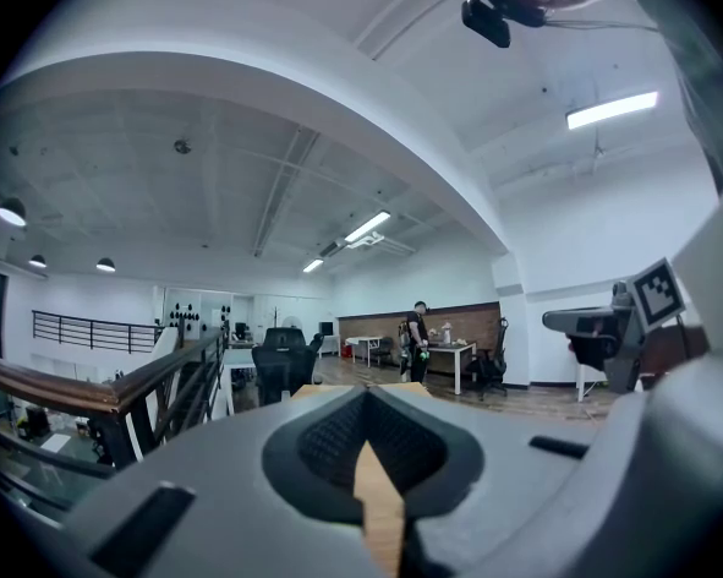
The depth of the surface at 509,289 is 7.6ft.
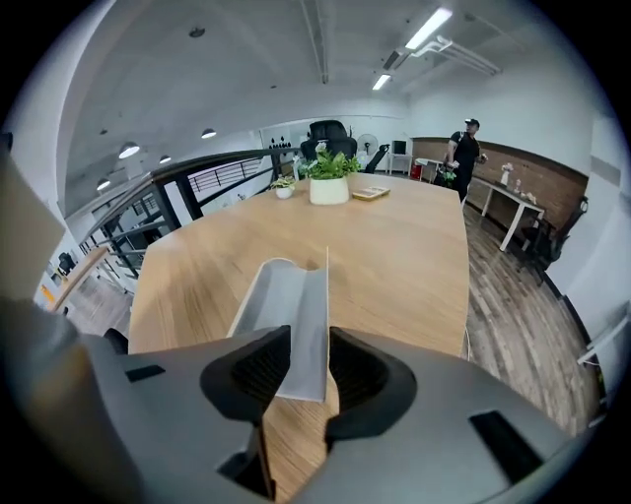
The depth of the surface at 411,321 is 0.5ft.
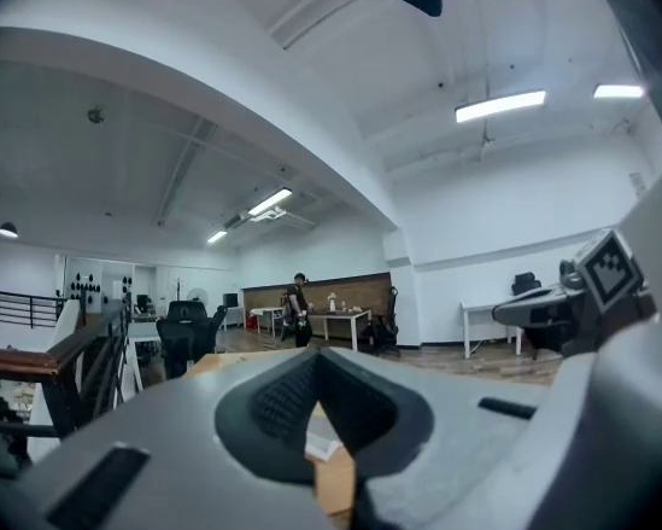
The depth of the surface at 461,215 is 8.6ft.
